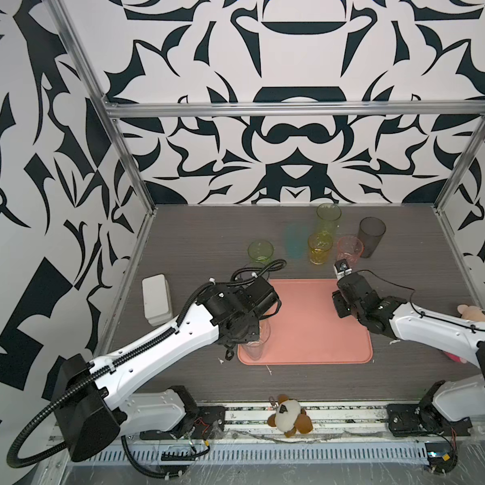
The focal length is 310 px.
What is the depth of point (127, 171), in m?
1.11
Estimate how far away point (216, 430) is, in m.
0.74
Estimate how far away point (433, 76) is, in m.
0.91
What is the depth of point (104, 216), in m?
0.99
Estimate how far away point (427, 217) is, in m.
1.25
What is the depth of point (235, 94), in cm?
94.3
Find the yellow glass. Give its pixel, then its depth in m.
(322, 242), 1.052 m
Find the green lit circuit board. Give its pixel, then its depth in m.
(440, 455), 0.723 m
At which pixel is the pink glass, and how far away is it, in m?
(351, 247), 1.050 m
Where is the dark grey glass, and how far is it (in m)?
(372, 229), 0.992 m
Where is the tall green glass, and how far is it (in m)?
(328, 214), 1.046 m
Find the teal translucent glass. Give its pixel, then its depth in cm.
(296, 233), 105.0 cm
